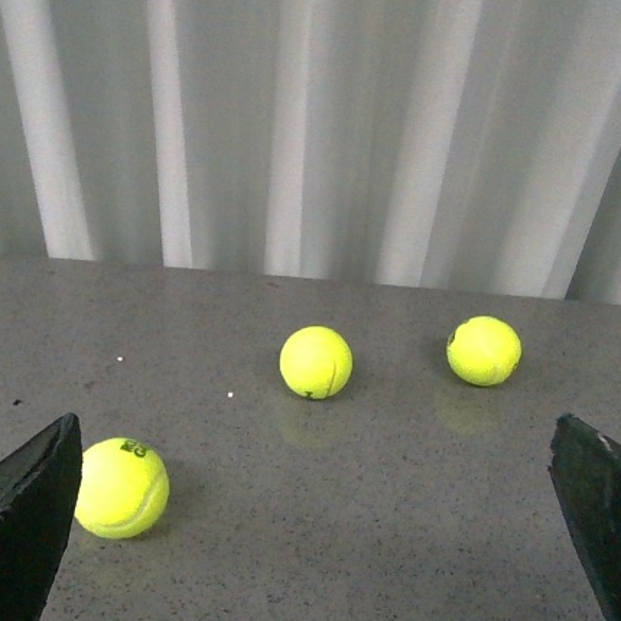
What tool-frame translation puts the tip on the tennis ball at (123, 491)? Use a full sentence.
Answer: The hand-frame displacement from the fingertips to the tennis ball at (123, 491) is 9.7 centimetres to the left, 21.6 centimetres down and 19.2 centimetres forward.
